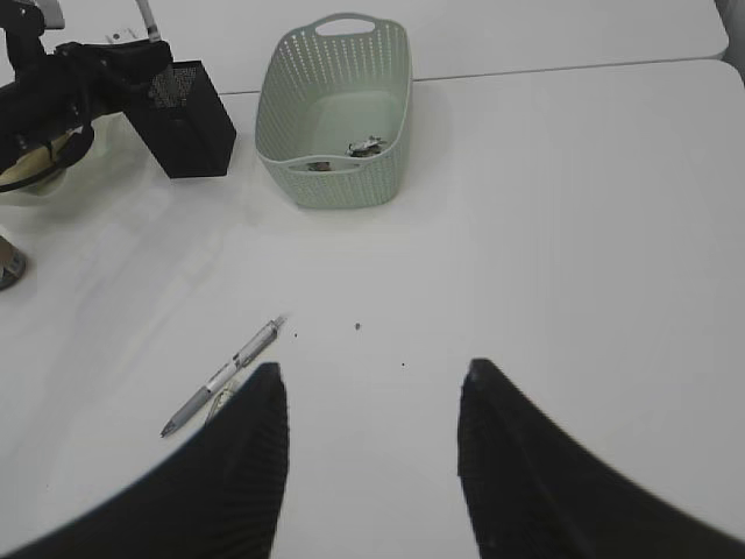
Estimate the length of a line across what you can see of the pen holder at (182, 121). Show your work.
True size ≈ 9.5 cm
Edge pixels: (151, 151), (222, 103)
Apparent size = √((222 - 151)² + (151 - 103)²) = 86 px
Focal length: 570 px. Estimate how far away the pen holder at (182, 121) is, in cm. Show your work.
Distance = focal length × true size / apparent size = 570 × 9.5 / 86 = 63.0 cm
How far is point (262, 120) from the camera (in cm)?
59.7
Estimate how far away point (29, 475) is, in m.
0.517
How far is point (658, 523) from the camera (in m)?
0.065
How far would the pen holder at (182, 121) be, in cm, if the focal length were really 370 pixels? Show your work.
Distance = focal length × true size / apparent size = 370 × 9.5 / 86 = 40.9 cm
